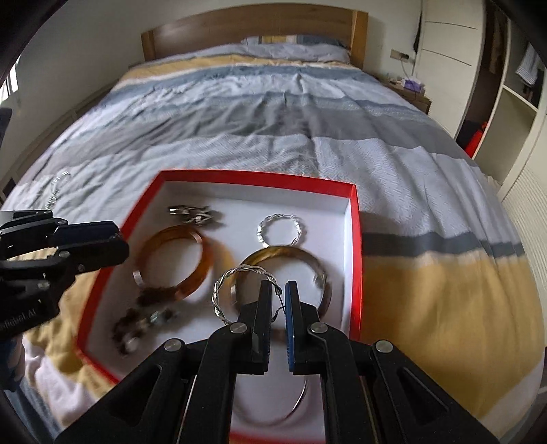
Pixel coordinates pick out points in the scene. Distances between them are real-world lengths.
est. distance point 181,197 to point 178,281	9.9 centimetres
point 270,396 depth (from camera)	11.3 centimetres
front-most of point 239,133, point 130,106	Point 239,133
